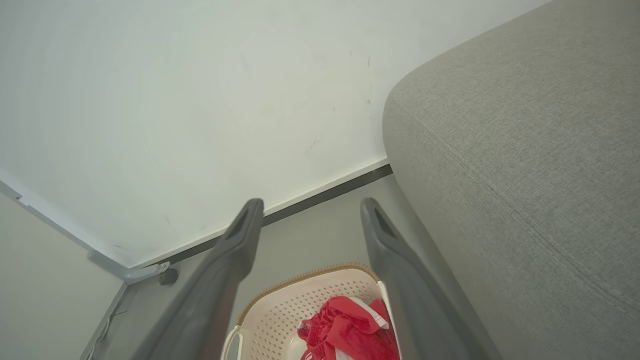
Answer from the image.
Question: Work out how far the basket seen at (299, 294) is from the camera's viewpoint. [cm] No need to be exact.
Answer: 51

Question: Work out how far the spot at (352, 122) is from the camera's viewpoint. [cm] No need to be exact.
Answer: 68

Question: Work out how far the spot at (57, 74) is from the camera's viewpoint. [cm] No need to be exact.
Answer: 55

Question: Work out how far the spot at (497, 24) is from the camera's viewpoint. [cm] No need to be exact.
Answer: 54

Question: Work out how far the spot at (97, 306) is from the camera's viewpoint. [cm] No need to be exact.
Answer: 79

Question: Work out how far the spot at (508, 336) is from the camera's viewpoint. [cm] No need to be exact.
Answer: 24

